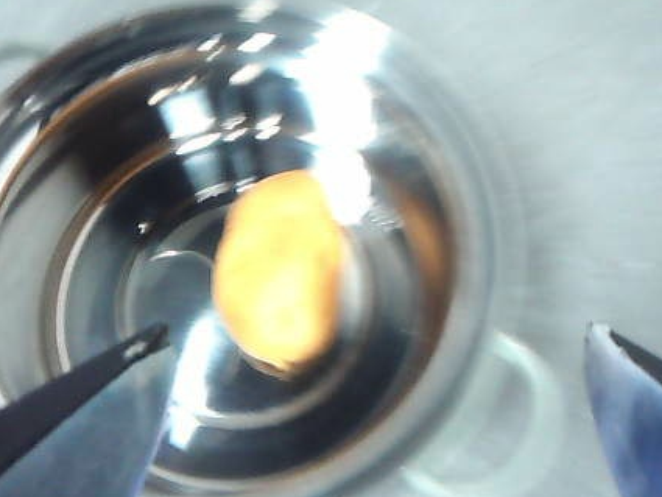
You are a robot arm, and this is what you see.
Let me know the depth of the orange-brown potato at [279, 271]. Roughly is fine. Say it as you would aloud.
Answer:
thirty-two centimetres
Let me know the depth of the spot at [564, 393]. Roughly is fine. Say it as you would aloud.
Answer:
forty centimetres
Let me know the depth of the spot at [225, 212]. Roughly is fine. Say it as you would aloud.
Answer:
thirty-nine centimetres
Let me know the depth of the spot at [611, 190]. Roughly is fine. Say it as you would aloud.
Answer:
forty-four centimetres
